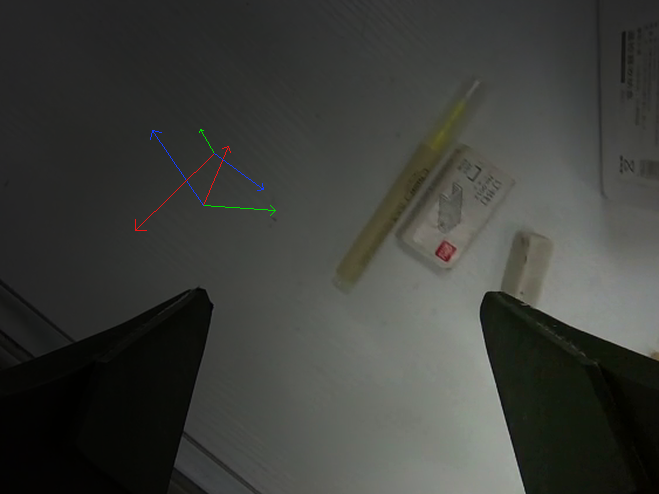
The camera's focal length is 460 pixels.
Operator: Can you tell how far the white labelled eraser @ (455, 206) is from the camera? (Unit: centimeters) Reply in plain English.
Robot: About 21.3 cm.
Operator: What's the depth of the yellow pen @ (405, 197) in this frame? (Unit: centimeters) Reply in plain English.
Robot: Roughly 21.9 cm from the viewpoint.
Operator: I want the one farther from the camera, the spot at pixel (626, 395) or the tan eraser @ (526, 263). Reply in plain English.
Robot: The tan eraser @ (526, 263) is more distant.
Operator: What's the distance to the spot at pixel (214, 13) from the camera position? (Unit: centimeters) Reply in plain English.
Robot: Somewhere near 20.9 cm.
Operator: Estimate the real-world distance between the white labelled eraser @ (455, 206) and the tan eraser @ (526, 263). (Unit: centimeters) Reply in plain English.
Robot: ~4.4 cm
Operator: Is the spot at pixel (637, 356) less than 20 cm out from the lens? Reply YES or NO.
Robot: YES
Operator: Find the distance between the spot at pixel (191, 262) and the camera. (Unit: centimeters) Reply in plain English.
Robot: Looks like 23.5 cm.
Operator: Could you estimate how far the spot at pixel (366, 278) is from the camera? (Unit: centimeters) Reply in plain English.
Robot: That's 23.7 cm.
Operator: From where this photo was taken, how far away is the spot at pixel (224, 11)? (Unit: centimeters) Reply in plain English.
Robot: I'd say 20.9 cm.
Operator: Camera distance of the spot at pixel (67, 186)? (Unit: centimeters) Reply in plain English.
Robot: Somewhere near 22.6 cm.
